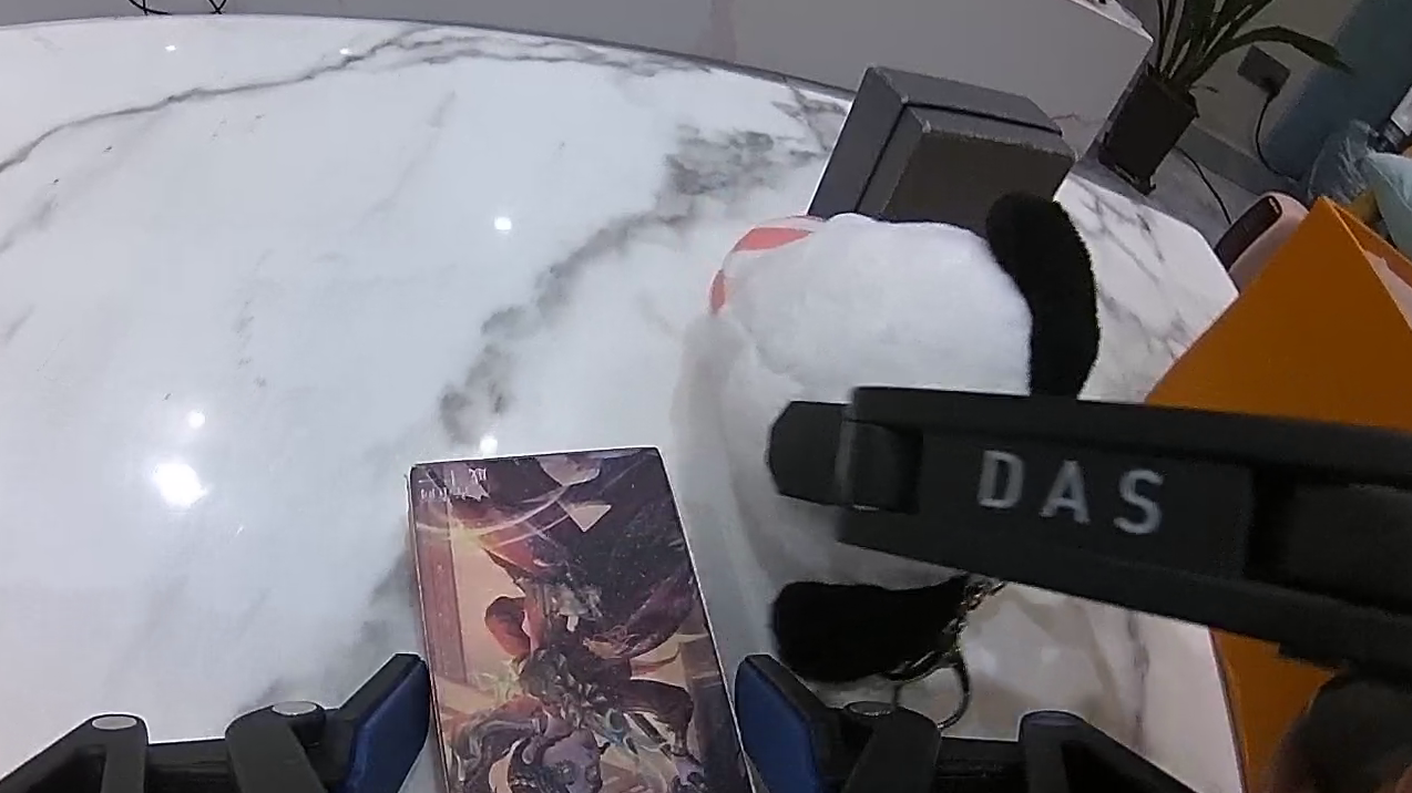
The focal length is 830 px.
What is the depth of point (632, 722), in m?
0.139
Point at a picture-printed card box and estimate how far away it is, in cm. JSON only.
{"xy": [576, 656], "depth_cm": 14.4}
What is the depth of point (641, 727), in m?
0.138
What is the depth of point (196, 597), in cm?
17.1
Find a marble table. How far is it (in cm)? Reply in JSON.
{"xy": [144, 268], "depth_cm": 22.0}
